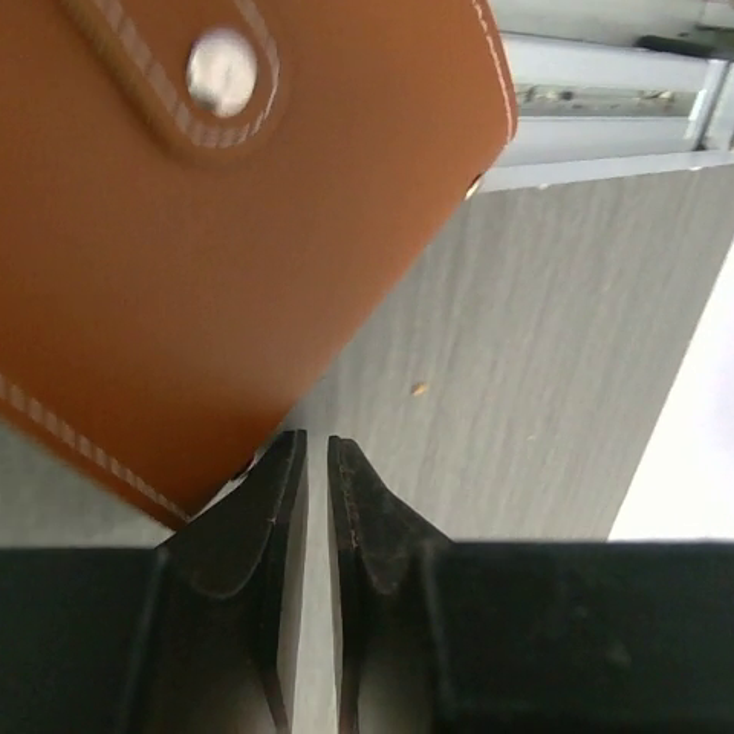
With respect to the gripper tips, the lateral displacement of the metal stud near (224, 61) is 0.011 m left.
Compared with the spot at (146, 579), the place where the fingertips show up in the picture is higher.
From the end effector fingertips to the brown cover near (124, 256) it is 0.069 m.
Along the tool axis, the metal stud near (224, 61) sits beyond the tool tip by 0.010 m.
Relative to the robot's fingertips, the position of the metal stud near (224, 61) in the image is higher.
